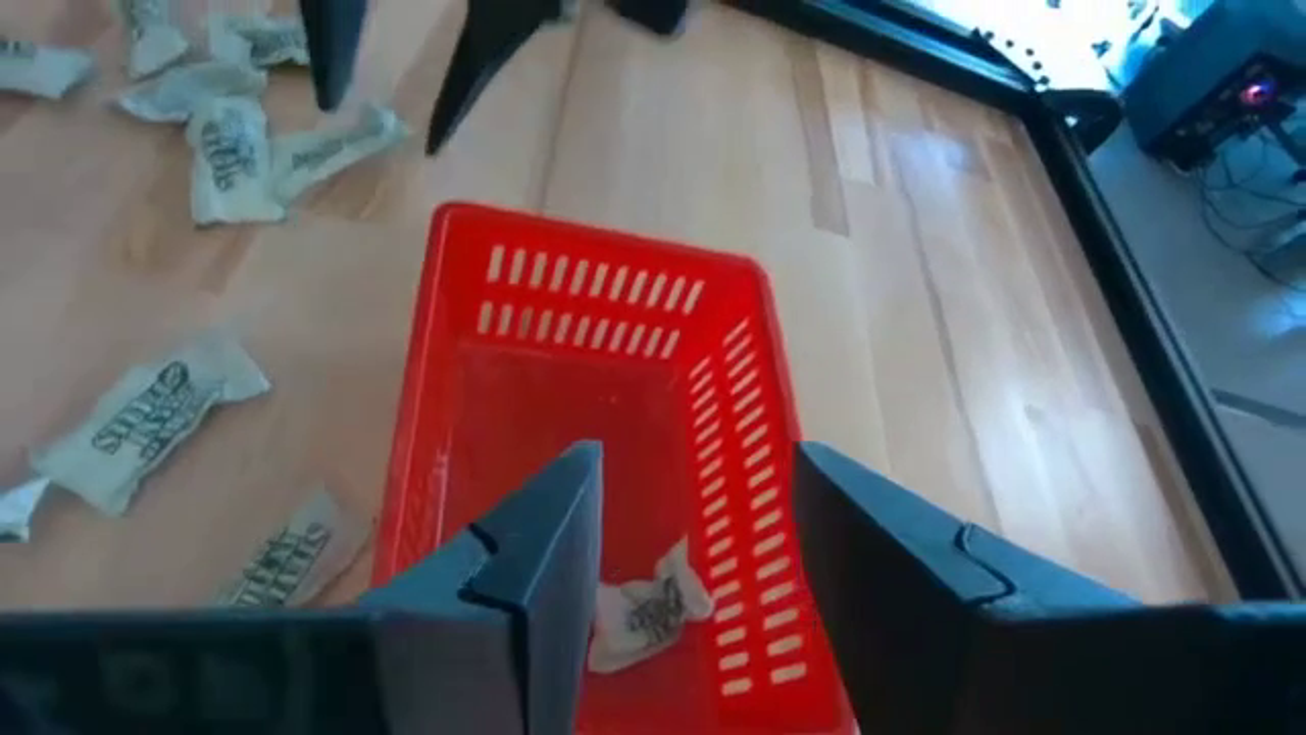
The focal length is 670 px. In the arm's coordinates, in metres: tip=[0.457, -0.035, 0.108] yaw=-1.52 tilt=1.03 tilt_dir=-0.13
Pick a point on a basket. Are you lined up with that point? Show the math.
Basket: at (592, 409)
Where the gripper would land if lowered straight down: (574, 649)
Offset right in the picture ≈ -0.001 m
Offset up in the picture ≈ 0.081 m
Picture right, in the arm's axes = (cos(yaw), sin(yaw)) = (cos(-1.52), sin(-1.52)) = (0.051, -0.999)
Picture up, in the arm's axes = (-sin(yaw), cos(yaw)) = (0.999, 0.051)
Move = offset right · picture right + offset up · picture up = -0.001 · (0.051, -0.999) + 0.081 · (0.999, 0.051) = (0.081, 0.005) m
New position = tip + move = (0.457, -0.035) + (0.081, 0.005) = (0.538, -0.030) m
Length of the move = √(0.081² + 0.005²) = 0.081 m
Lined up (within 0.02 m)? 0.081 ≥ 0.02, so no
